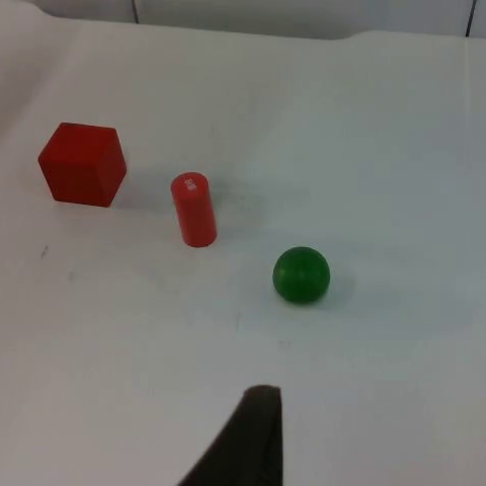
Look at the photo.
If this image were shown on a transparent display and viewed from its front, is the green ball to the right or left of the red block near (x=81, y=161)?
right
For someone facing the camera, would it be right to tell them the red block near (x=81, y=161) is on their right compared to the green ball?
yes
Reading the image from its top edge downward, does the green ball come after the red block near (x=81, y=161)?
yes
